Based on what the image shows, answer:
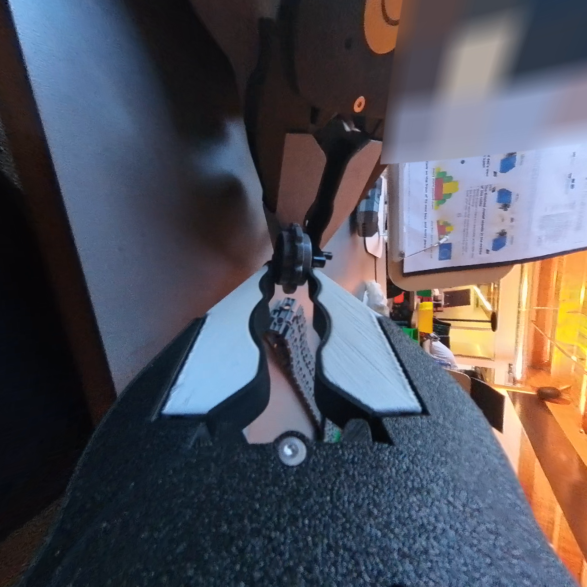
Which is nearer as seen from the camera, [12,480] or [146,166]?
[12,480]

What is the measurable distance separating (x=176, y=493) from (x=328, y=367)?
46mm

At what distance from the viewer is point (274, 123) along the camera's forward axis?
0.105 meters

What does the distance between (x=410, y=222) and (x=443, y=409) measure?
0.442m

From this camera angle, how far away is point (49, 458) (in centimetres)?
9.1

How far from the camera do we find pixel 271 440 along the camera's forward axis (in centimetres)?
21.2

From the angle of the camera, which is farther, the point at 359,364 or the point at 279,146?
the point at 279,146

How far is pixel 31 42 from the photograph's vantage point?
82 millimetres

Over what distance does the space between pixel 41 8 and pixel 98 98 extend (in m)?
0.025

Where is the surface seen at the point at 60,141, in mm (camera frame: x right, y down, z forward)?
(-84, -55, 89)

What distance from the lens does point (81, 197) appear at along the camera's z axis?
95mm

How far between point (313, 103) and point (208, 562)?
0.454 ft

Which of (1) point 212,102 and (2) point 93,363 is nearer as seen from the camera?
(2) point 93,363

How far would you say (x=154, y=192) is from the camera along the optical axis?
120mm

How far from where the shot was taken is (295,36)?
0.084 meters

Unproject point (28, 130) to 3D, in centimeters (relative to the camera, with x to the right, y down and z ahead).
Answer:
(-9.2, -5.7, 8.6)

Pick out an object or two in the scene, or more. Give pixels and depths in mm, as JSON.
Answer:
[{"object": "toothed wheel", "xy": [290, 257], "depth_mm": 128}]

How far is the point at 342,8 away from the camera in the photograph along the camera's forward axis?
0.084 m
